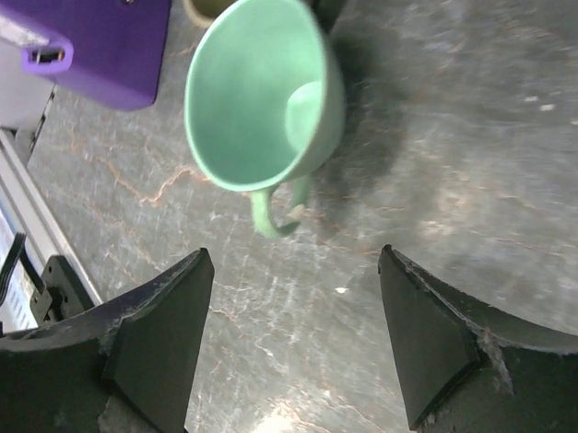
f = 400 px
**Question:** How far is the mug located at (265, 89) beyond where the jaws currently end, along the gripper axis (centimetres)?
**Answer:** Around 12.2 centimetres to go.

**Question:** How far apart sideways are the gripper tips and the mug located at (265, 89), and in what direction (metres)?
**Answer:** 0.019 metres left, more or less.

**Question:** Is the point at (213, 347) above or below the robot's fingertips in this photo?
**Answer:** In the photo, the point at (213, 347) is below the robot's fingertips.

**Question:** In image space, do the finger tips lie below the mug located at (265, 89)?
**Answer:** Yes.

